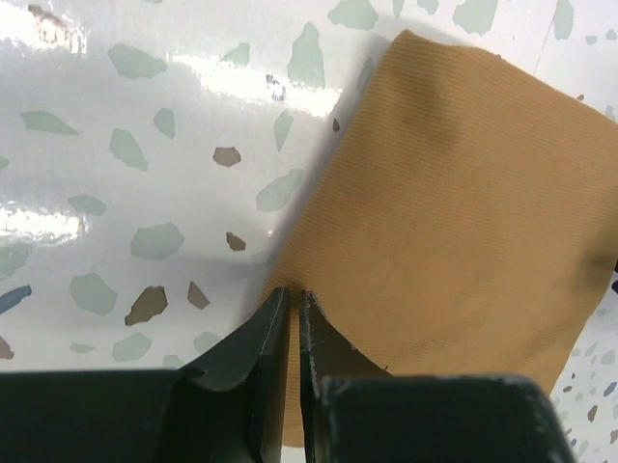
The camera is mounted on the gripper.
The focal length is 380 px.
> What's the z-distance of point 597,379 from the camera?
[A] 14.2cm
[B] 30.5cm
B
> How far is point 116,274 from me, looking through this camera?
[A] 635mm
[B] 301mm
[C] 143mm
C
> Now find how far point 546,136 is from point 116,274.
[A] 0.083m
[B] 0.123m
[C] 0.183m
C
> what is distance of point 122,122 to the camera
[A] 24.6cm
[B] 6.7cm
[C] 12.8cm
C
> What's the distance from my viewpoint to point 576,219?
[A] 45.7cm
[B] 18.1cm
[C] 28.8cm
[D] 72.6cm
B
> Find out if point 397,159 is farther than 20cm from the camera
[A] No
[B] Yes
A
